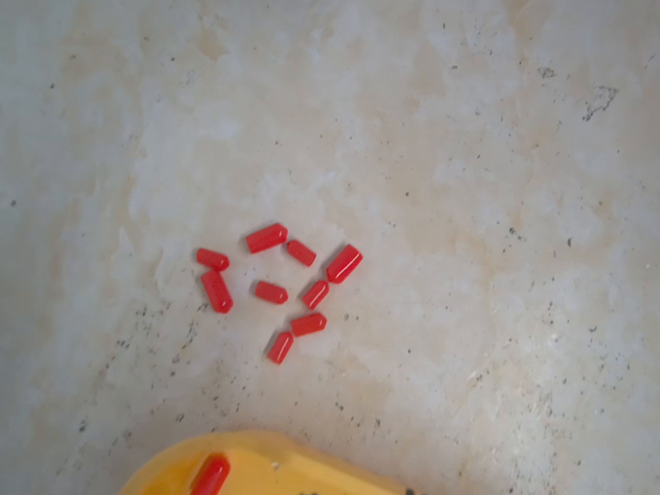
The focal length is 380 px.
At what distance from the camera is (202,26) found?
256 millimetres

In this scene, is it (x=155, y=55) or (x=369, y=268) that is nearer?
(x=369, y=268)

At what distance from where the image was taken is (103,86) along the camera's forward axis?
247 mm

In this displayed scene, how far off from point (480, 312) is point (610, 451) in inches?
4.17

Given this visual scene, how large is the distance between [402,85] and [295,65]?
2.72 inches

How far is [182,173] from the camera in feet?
0.772

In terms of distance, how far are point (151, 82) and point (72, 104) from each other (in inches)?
1.91

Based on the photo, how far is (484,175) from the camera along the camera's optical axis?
236 mm

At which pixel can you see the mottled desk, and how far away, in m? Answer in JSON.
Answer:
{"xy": [498, 171], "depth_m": 0.237}

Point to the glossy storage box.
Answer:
(242,440)

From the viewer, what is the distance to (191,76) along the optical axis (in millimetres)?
249

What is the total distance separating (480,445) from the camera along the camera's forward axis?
0.664 ft

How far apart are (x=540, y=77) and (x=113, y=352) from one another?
30.7cm

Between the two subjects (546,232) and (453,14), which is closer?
(546,232)

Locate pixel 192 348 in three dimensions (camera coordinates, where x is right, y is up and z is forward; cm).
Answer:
(-7.8, -5.5, 21.3)

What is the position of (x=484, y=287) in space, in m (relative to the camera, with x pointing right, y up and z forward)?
(0.094, -0.024, 0.221)

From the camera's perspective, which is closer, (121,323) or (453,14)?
(121,323)

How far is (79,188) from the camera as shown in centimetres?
23.3

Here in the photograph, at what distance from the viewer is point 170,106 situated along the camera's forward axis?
0.244 meters
